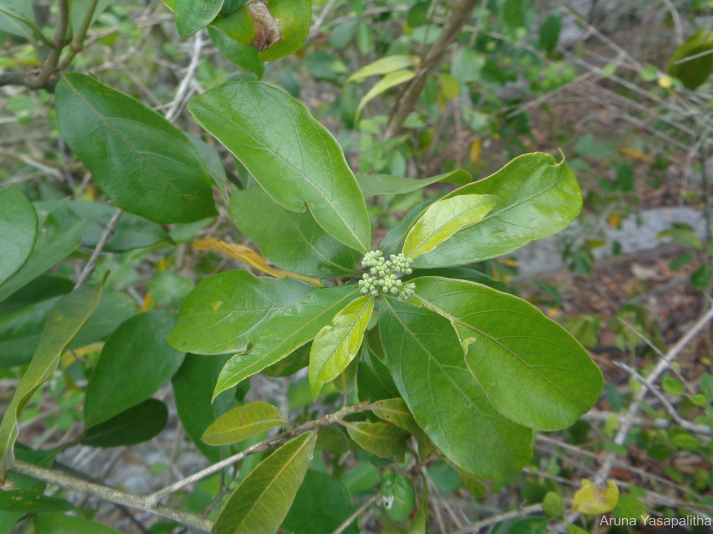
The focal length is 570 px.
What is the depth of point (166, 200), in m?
0.256
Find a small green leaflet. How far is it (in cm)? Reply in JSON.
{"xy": [338, 342], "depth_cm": 19.0}
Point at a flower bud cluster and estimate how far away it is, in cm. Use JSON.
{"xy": [385, 275], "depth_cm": 20.9}
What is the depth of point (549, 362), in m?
0.188
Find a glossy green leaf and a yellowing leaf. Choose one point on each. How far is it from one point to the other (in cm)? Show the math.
Glossy green leaf: pixel (517, 353), depth ≈ 18.9 cm
Yellowing leaf: pixel (249, 257), depth ≈ 24.9 cm
Difference in the image plane ≈ 10.6 cm
Depth difference = 24.9 - 18.9 = 6.0 cm
Straight-line distance = sqrt(difference in the image plane^2 + depth difference^2) = sqrt(10.6^2 + 6.0^2) = 12.2 cm
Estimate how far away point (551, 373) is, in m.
0.188
